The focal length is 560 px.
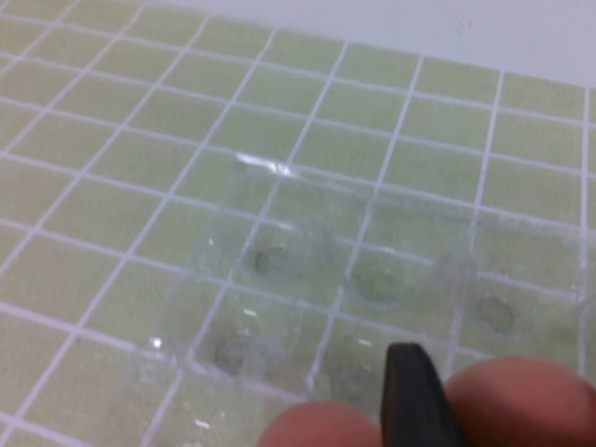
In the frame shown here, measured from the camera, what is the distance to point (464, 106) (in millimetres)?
336

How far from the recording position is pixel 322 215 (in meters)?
0.274

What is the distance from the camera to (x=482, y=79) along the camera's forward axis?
0.345m

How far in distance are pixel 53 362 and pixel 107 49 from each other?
0.210 metres

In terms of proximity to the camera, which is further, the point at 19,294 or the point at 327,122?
the point at 327,122

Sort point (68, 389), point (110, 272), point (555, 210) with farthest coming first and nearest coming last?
point (555, 210), point (110, 272), point (68, 389)

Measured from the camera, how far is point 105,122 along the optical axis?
30.9 centimetres

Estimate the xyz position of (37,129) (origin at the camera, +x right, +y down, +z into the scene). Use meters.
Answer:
(-0.138, -0.056, 0.303)

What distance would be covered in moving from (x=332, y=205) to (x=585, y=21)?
174 mm

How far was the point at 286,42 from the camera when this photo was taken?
1.183 ft

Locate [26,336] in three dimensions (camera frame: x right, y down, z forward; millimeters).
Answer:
(-107, 40, 227)

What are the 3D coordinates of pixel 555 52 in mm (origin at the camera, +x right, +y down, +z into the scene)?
(148, -105, 327)

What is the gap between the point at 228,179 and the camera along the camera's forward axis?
28.6 cm

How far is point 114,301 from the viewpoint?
0.238 meters

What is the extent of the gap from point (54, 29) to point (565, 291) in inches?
13.12

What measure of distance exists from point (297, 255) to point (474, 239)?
0.085 metres

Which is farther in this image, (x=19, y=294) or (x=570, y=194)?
(x=570, y=194)

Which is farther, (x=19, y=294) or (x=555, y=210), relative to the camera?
(x=555, y=210)

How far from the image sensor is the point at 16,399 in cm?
21.1

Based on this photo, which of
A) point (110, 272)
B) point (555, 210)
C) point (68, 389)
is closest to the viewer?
point (68, 389)

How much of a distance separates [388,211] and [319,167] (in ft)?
0.145

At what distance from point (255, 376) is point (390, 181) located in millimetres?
129

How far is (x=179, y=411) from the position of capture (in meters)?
0.210
